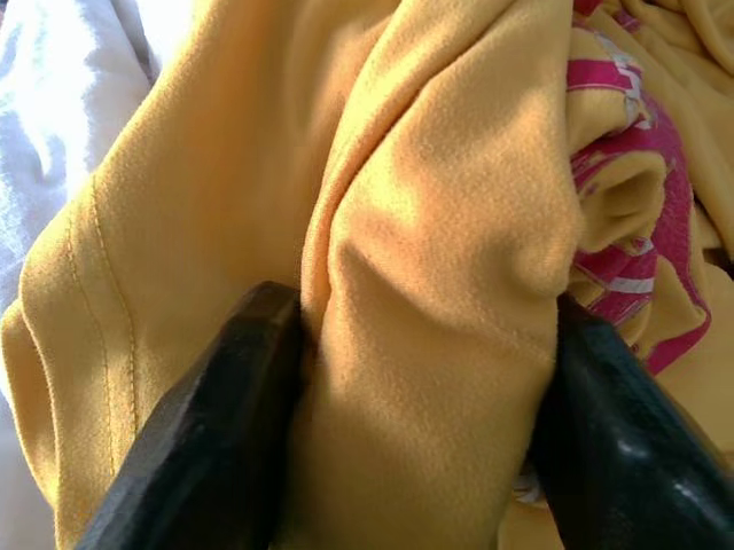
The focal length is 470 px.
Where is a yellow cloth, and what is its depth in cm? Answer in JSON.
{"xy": [398, 125], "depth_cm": 7.3}
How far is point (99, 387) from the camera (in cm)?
8.7
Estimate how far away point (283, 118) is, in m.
0.097
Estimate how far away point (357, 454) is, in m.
0.066
